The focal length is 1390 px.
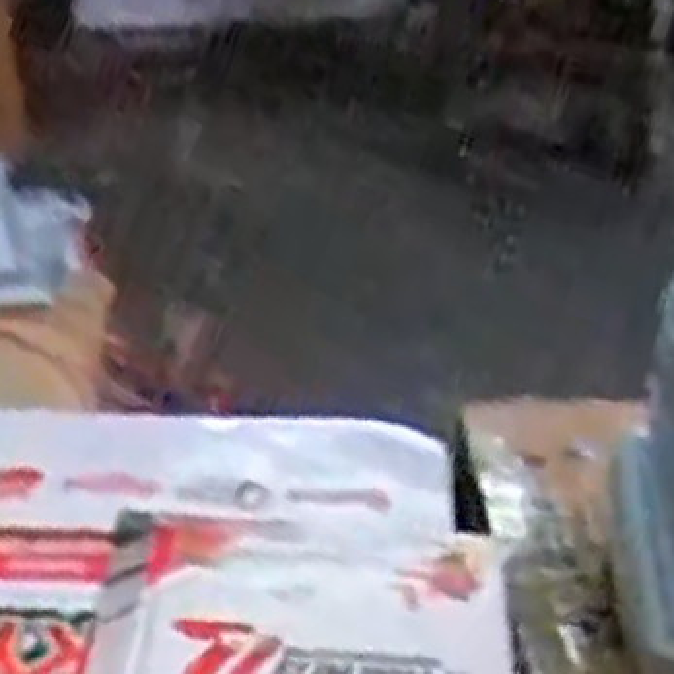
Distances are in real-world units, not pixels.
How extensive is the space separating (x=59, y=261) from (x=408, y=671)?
167.5cm

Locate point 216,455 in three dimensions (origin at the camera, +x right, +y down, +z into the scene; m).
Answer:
(-0.055, 0.054, 0.636)

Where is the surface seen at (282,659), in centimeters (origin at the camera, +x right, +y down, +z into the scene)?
(-2.1, 12.5, 53.2)

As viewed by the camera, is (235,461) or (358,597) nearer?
(358,597)

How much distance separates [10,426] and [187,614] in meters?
0.150

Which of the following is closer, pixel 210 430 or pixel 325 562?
pixel 325 562

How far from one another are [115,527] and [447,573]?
0.143 metres

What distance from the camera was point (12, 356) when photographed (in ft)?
6.662

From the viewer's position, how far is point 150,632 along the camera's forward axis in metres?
0.552

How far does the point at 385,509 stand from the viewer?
61.1 centimetres

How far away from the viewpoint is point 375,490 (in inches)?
24.28

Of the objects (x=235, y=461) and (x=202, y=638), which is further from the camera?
(x=235, y=461)

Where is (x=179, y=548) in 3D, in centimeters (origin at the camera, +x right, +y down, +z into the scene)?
(-6.7, 9.0, 58.3)

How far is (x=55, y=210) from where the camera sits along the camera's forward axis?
2.083 metres

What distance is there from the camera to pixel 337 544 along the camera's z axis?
59.0 cm

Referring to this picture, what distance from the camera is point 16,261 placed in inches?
84.58

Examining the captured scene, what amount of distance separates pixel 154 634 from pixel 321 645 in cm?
6.9

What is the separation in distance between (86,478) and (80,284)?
1.596 meters

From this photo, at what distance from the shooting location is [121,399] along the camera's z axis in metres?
2.092

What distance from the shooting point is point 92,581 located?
0.569 meters

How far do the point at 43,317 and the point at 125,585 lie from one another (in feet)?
4.887
